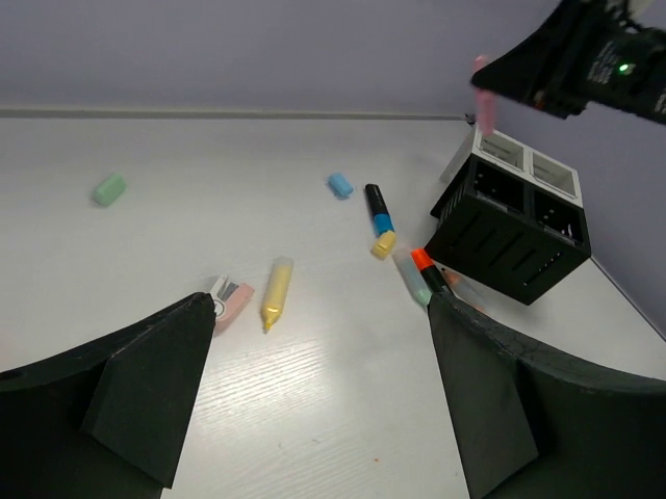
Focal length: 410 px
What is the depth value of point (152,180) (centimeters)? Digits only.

53.9

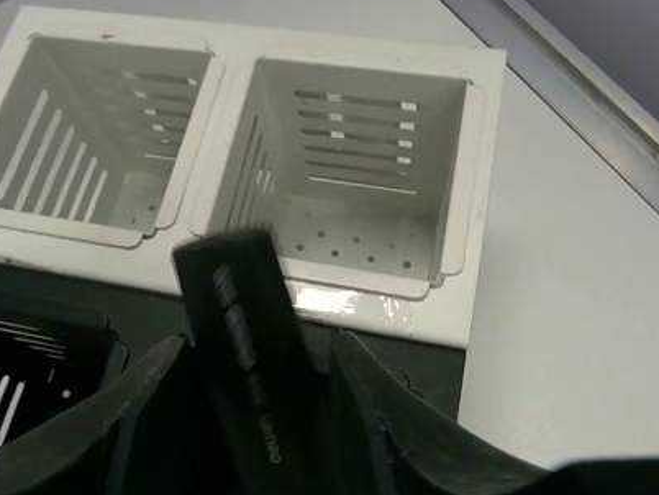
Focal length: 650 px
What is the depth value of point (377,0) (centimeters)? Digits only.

41.7

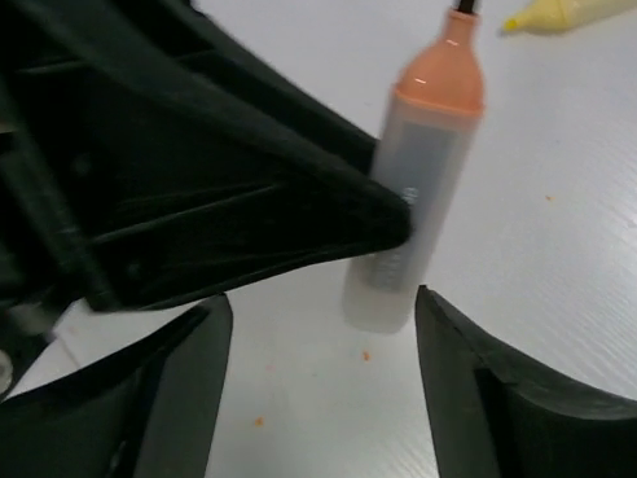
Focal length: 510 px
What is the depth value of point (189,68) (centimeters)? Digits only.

11.9

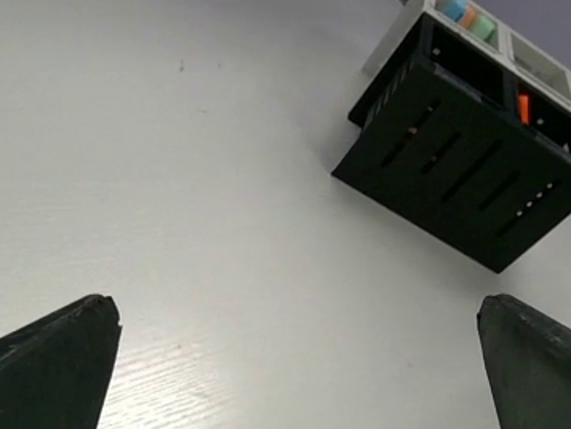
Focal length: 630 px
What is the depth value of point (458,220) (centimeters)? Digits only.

54.4

